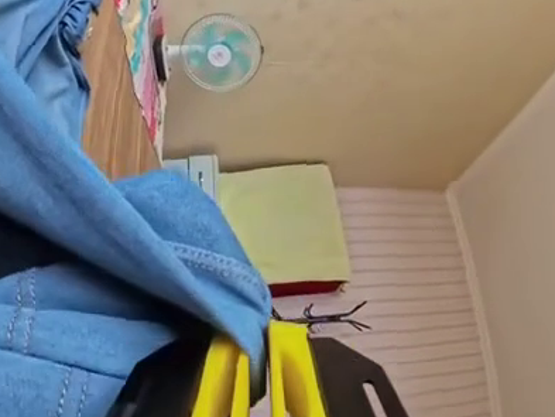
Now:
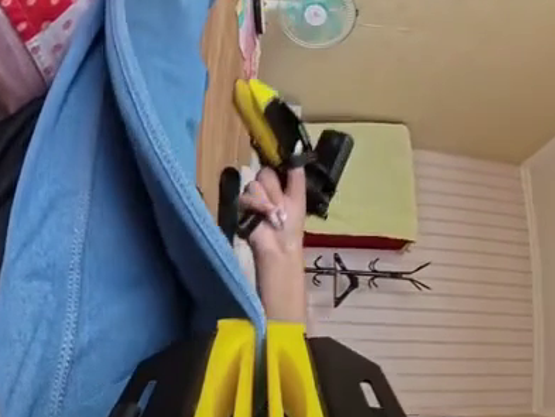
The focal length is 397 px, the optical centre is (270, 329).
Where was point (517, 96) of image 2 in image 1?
[436, 120]
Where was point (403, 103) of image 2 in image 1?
[321, 142]
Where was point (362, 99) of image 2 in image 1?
[278, 142]
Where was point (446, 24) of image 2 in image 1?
[357, 53]
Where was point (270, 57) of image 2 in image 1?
[177, 106]
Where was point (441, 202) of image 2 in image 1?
[371, 238]
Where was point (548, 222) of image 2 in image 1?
[482, 243]
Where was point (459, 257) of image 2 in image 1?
[396, 292]
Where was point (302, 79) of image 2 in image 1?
[214, 127]
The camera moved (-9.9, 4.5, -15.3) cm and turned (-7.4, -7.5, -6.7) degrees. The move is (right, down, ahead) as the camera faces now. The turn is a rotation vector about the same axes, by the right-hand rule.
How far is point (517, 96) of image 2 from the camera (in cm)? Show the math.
In image 1: (436, 120)
Lens distortion: too large to triangulate
Depth by eye ≈ 233.8 cm
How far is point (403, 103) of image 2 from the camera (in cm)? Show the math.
In image 1: (321, 142)
Lens distortion: too large to triangulate
Depth by eye ≈ 264.9 cm
